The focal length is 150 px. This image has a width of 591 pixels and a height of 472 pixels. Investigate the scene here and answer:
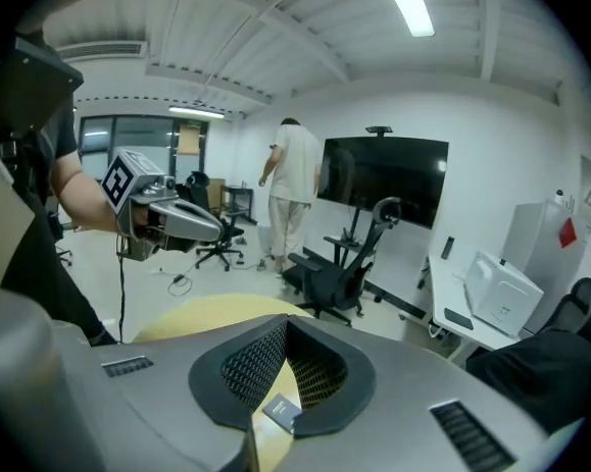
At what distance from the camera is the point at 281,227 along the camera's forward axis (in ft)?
7.94

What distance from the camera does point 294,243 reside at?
2495 mm

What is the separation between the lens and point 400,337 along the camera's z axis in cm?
175.5

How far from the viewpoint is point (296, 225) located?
2429 millimetres

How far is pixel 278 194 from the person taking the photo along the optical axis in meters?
2.26
